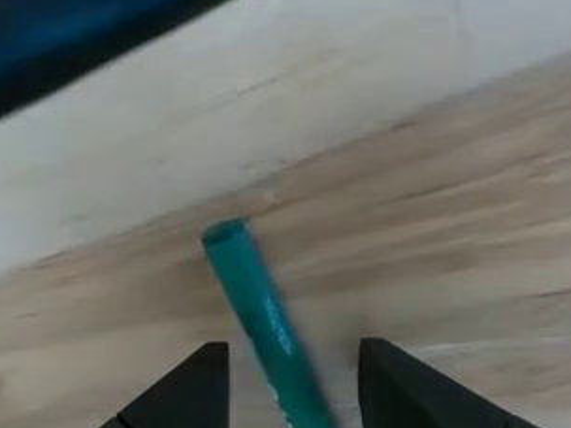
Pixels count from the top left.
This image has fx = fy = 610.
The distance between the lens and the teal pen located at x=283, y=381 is 11.5 centimeters.
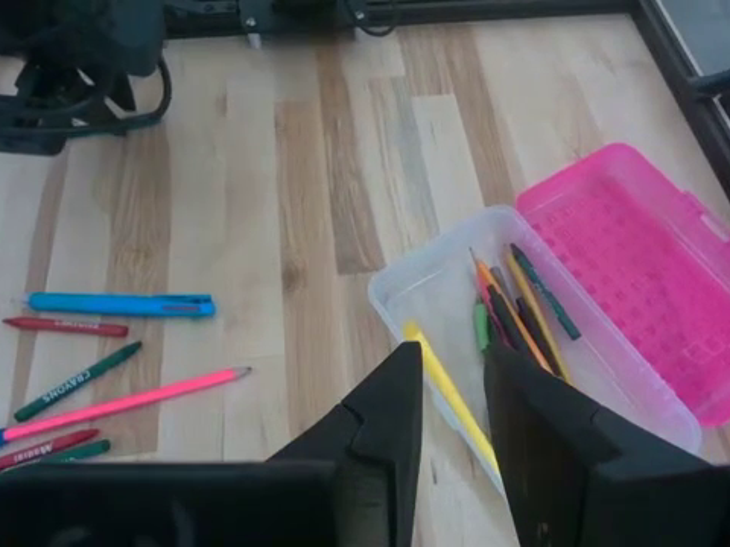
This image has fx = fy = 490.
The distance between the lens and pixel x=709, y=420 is 31.1 centimeters.
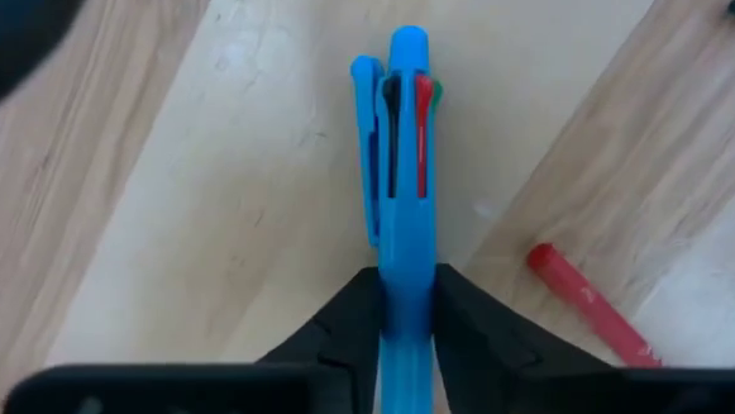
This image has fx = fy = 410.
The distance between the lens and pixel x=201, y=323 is 10.8 centimeters.
